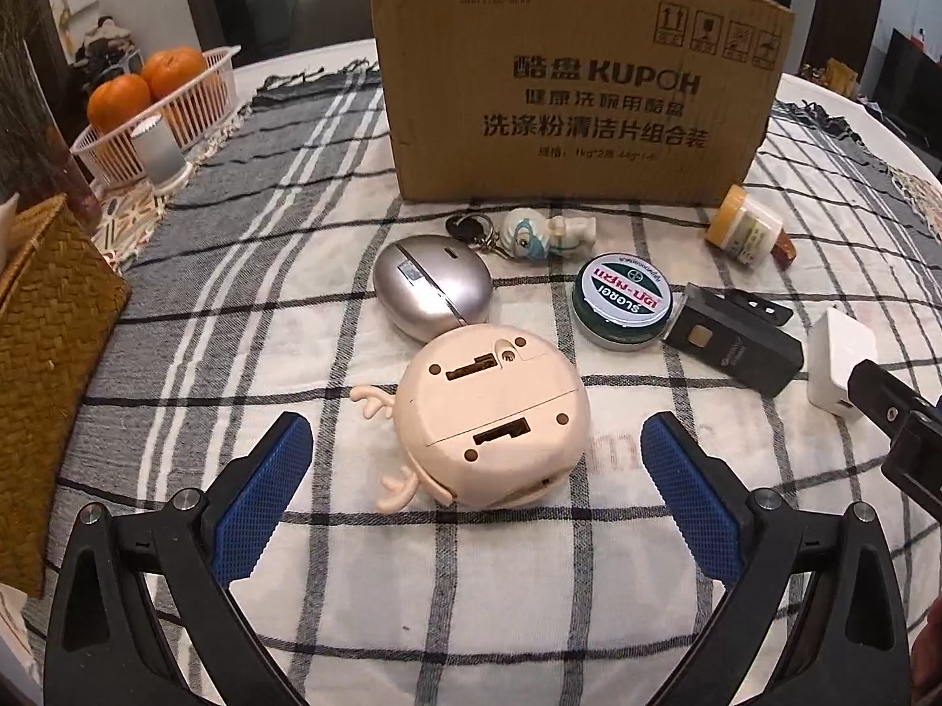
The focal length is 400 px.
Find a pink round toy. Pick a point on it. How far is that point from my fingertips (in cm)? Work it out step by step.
Where the fingertips would meet: pixel (475, 406), depth: about 13.1 cm
Pink round toy: pixel (491, 420), depth: about 12.6 cm
Forward = object depth - fingertip depth = 12.6 - 13.1 = -0.5 cm
Right of the fingertips: about 0.5 cm
Down from the fingertips: about 0.3 cm
Total distance = sqrt(forward^2 + right^2 + down^2) = sqrt((-0.5)^2 + 0.5^2 + 0.3^2) = 0.8 cm
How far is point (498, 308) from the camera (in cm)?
19.7
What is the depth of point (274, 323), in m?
0.20
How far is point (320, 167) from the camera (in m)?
0.29
